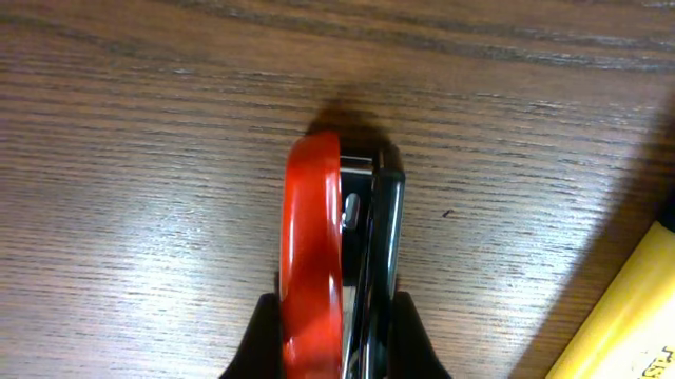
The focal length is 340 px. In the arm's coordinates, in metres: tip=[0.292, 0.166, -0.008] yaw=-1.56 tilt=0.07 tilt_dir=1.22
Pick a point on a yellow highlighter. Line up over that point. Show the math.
Yellow highlighter: at (633, 306)
Where the gripper would land: (336, 296)
Error right in the picture ≈ 0.074 m
Error up in the picture ≈ 0.010 m (measured parallel to the ground, though from here the point appears below the landing spot)
Picture right, in the arm's axes = (cos(yaw), sin(yaw)) = (cos(-1.56), sin(-1.56)) = (0.011, -1.000)
Picture up, in the arm's axes = (-sin(yaw), cos(yaw)) = (1.000, 0.011)
Move = error right × picture right + error up × picture up = 0.074 × (0.011, -1.000) + 0.010 × (1.000, 0.011) = (0.011, -0.074) m
Goal = tip + move = (0.292, 0.166) + (0.011, -0.074) = (0.303, 0.092) m
Distance to move = √(0.011² + (-0.074)²) = 0.075 m
Lined up before the move (within 0.02 m)? 0.075 ≥ 0.02, so no
